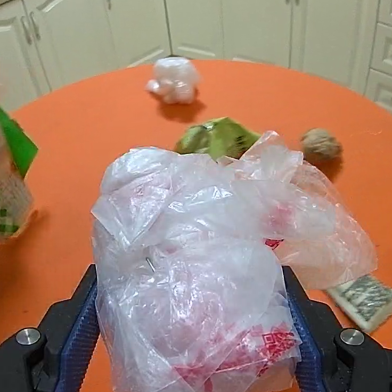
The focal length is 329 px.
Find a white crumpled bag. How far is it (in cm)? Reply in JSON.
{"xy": [172, 79], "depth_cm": 30.1}
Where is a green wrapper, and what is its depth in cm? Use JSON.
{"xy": [218, 137], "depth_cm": 22.5}
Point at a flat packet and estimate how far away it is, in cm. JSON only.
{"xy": [364, 297], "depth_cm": 15.2}
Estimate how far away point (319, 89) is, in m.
0.318
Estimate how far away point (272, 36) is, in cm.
138.0
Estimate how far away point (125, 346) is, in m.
0.083
